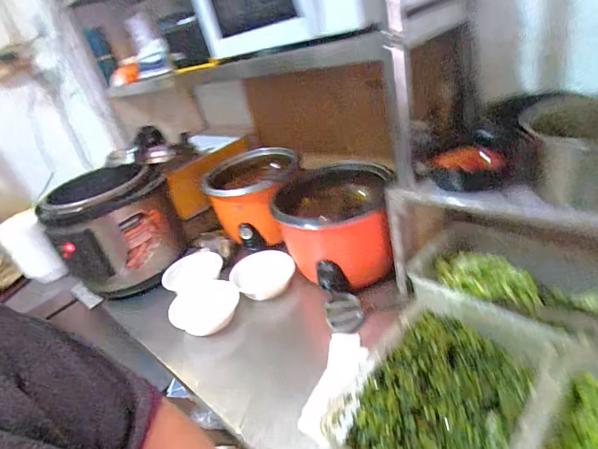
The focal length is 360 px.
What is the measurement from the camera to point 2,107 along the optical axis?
1.352 m

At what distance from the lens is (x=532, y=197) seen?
52.0 cm

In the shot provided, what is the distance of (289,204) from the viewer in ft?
3.025

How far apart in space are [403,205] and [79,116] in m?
1.312

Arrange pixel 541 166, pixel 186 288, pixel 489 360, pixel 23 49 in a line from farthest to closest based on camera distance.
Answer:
pixel 23 49 → pixel 186 288 → pixel 489 360 → pixel 541 166

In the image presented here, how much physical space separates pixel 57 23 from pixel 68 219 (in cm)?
76.5

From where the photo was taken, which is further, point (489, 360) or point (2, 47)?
point (2, 47)

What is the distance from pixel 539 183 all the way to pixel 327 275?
423 mm

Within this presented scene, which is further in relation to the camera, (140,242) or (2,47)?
(2,47)

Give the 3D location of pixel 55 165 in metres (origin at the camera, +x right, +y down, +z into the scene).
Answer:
(-0.975, -0.236, 1.440)

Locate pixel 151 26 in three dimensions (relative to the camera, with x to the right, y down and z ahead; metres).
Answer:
(-0.399, -0.533, 0.976)

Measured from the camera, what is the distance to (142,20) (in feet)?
3.243

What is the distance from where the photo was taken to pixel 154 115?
1.323 m

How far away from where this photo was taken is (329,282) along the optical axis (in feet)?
2.604

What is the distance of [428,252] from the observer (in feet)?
2.359

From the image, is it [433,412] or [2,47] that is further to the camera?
[2,47]

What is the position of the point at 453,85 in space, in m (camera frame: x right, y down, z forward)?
(0.322, -0.289, 0.770)

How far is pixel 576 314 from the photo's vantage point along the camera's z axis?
541mm

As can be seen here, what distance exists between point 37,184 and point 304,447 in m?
1.458

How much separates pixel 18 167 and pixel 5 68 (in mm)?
360

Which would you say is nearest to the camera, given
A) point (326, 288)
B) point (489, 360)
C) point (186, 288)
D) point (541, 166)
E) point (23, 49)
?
point (541, 166)

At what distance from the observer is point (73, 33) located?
118.1cm

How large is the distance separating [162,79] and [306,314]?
75.0 centimetres
